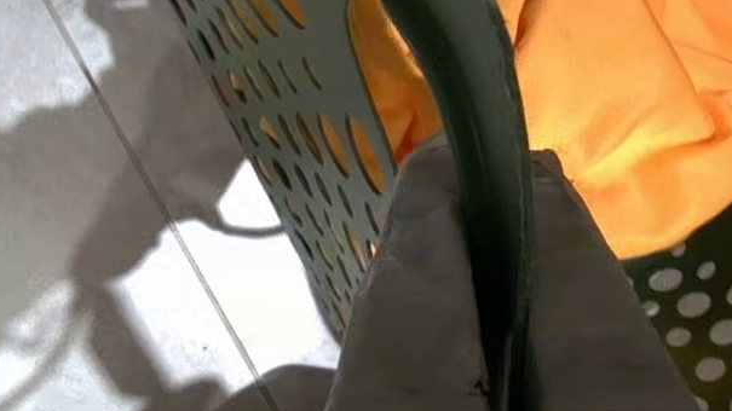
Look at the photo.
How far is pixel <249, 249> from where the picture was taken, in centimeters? 50.9 centimeters from the camera.
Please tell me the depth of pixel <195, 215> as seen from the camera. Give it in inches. Around 19.6 inches.
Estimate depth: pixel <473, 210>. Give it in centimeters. About 10.7 centimeters.
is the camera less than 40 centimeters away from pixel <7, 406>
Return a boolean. False
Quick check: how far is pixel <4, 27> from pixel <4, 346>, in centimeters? Approximately 18.8 centimeters.
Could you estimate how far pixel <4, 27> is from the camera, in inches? About 18.1 inches from the camera.
